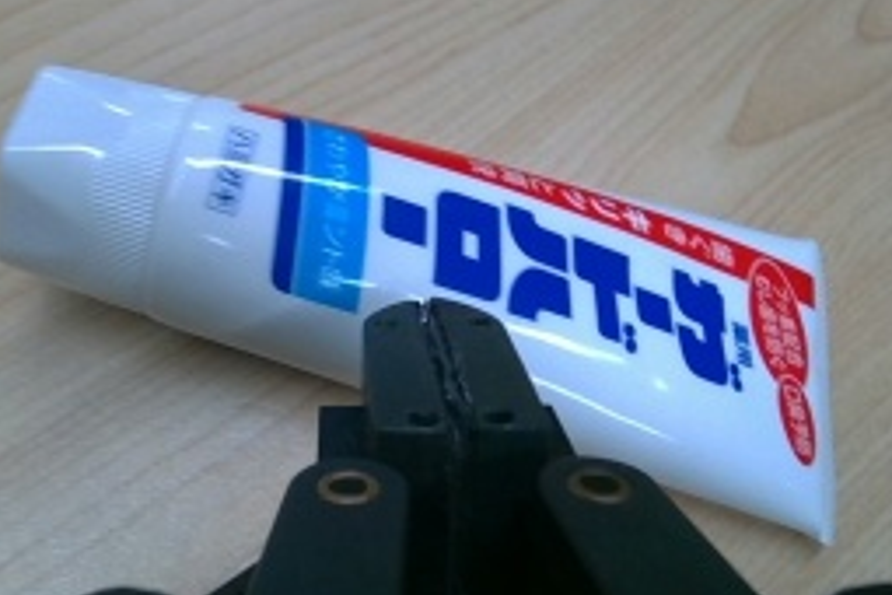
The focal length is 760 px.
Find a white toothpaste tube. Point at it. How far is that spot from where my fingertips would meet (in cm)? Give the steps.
Where the fingertips would meet: at (414, 336), depth: about 11.2 cm
White toothpaste tube: at (239, 218), depth: about 11.6 cm
Ahead = object depth - fingertip depth = 11.6 - 11.2 = 0.4 cm
Right of the fingertips: about -2.6 cm
Down from the fingertips: about -1.8 cm
Distance = sqrt(ahead^2 + right^2 + down^2) = sqrt(0.4^2 + (-2.6)^2 + (-1.8)^2) = 3.2 cm
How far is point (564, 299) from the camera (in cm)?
12.7
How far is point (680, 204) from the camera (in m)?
0.168
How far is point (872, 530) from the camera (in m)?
0.142
